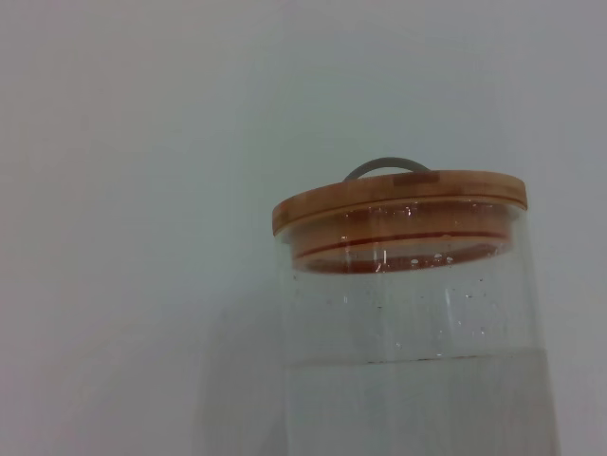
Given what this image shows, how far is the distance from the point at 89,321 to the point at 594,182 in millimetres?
463

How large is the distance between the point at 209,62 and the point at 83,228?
0.169 m

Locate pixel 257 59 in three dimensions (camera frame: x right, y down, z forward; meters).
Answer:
(-0.034, -0.144, 0.489)

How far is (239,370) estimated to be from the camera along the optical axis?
0.434 metres

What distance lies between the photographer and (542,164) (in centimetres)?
53.2

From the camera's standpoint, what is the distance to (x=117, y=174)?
1.465 feet

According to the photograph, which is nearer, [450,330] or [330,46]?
[450,330]

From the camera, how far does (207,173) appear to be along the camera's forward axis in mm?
460

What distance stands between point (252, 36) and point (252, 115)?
0.232 feet

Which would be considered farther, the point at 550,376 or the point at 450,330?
the point at 550,376

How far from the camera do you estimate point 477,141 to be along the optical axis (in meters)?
0.515

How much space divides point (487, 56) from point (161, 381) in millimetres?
399

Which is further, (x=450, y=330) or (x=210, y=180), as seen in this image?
(x=210, y=180)

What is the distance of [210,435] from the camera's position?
0.420 metres

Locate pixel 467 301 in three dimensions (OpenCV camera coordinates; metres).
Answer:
(0.094, 0.040, 0.323)

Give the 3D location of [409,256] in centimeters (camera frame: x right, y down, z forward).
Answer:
(5.9, 1.4, 30.3)

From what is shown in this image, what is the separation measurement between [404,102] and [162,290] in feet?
0.855

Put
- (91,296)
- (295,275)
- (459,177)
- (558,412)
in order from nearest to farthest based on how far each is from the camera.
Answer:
(459,177) → (295,275) → (91,296) → (558,412)

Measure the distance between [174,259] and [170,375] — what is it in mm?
85

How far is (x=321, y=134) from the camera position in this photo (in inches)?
19.12

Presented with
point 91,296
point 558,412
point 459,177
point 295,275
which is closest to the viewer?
point 459,177

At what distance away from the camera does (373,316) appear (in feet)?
1.020

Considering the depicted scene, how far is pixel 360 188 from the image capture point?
0.287m
